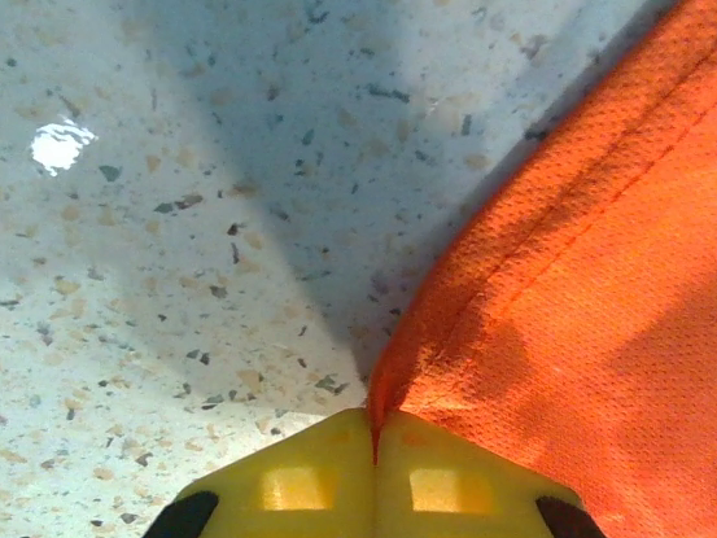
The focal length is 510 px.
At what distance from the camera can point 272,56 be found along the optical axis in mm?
67

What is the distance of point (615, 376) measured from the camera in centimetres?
9.7

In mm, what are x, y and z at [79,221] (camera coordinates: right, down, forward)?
(-41, -7, 75)

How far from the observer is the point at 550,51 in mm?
70

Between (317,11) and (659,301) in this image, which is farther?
(659,301)

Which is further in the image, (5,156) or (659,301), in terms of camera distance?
(659,301)

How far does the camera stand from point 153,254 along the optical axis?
7.9cm

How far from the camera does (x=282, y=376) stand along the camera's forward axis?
93mm

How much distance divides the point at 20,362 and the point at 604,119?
102 millimetres

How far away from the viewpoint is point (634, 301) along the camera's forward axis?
9.0 cm

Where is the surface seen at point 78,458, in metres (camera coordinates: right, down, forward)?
(-0.053, 0.036, 0.097)

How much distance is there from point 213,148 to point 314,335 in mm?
36

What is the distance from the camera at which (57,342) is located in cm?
8.4

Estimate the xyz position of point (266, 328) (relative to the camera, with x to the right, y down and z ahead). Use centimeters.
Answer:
(-1.6, 1.0, 8.8)

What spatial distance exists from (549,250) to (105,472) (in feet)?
0.306

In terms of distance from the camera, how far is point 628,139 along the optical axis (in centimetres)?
7.5

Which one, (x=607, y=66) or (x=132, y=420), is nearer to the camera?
(x=607, y=66)

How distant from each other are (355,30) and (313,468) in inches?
2.37

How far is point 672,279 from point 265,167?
0.074 m

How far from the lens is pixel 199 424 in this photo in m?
0.097

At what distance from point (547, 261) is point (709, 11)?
0.042 meters
